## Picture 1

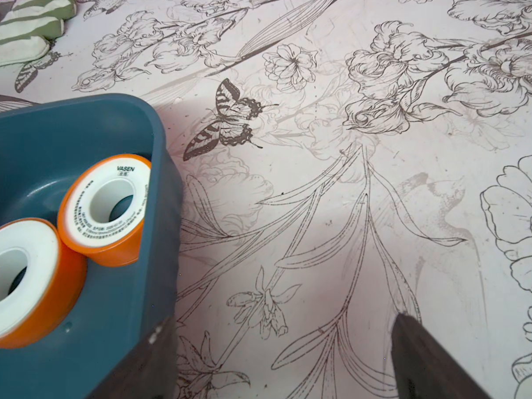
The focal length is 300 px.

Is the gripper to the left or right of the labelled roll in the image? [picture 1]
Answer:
right
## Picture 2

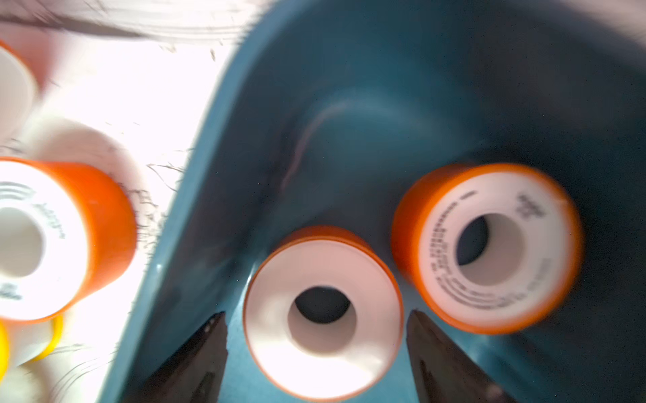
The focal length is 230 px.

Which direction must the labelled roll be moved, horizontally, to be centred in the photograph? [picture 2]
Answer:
left
